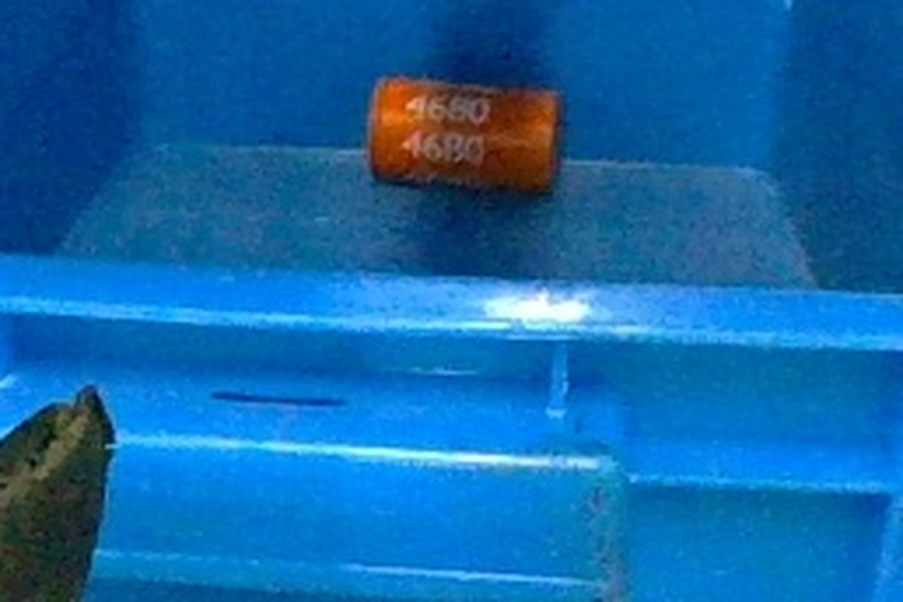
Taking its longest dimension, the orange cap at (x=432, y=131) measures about 0.080 meters.
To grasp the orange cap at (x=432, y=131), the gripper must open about 0.042 meters.
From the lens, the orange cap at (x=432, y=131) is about 0.593 meters away.
